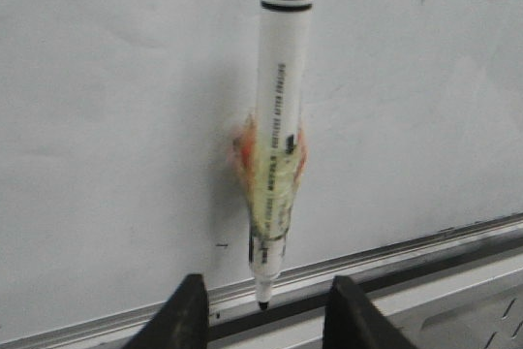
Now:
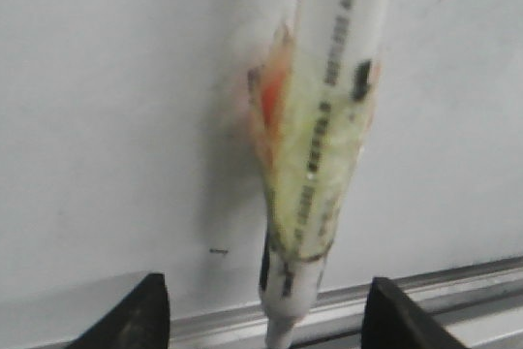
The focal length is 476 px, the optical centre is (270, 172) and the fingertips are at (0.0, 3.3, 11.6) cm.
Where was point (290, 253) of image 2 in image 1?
[264, 236]
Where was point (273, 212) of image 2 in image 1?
[252, 215]
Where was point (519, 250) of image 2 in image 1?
[432, 230]
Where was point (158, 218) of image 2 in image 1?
[185, 227]
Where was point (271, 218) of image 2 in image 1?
[252, 218]
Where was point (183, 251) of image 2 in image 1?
[200, 246]
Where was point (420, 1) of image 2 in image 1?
[326, 91]
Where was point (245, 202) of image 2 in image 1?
[236, 212]
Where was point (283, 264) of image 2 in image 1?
[260, 243]
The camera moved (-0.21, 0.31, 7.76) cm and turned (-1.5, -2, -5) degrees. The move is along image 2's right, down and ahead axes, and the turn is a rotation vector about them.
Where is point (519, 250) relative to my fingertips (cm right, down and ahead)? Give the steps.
Same point in image 1: (432, 230)
Lens distortion: small
With the camera's turn undone = (432, 230) rotated by (1.5, 2, 5) degrees = (445, 233)
Disparity in x = 445 − 519 = -74 px
Pixels from centre = 445 − 270 = 175 px
Depth = (focal length × move right − pixels from centre × move ahead) / disparity = (476 × (-0.21) − 175 × 7.76) / (-74) = (-99.96 − 1358) / (-74) = -1457.96 / (-74) = 19.7 cm
Right of the camera = (x − centre x) × depth / focal length = (519 − 270) × 19.7 / 476 = 10.3 cm
Down from the camera = (y − centre y) × depth / focal length = (250 − 172) × 19.7 / 476 = 3.2 cm
From the fingertips = (right, down, depth) − fingertips = (10.3, 3.2, 19.7) − (0.0, 3.3, 11.6) = (10.3, -0.1, 8.1) cm
Would the fingertips close on that exact spot? no
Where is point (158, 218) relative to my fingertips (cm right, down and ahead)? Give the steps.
Same point in image 1: (185, 227)
Lens distortion: small
With the camera's turn undone = (185, 227) rotated by (1.5, 2, 5) degrees = (198, 207)
Disparity in x = 198 − 158 = 40 px
Pixels from centre = 198 − 270 = -72 px
Depth = (focal length × move right − pixels from centre × move ahead) / disparity = (476 × (-0.21) − (-72) × 7.76) / 40 = (-99.96 − (-558.72)) / 40 = 458.76 / 40 = 11.5 cm
Right of the camera = (x − centre x) × depth / focal length = (158 − 270) × 11.5 / 476 = -2.7 cm
Down from the camera = (y − centre y) × depth / focal length = (218 − 172) × 11.5 / 476 = 1.1 cm
From the fingertips = (right, down, depth) − fingertips = (-2.7, 1.1, 11.5) − (0.0, 3.3, 11.6) = (-2.7, -2.2, -0.1) cm
Would the fingertips close on that exact spot? no
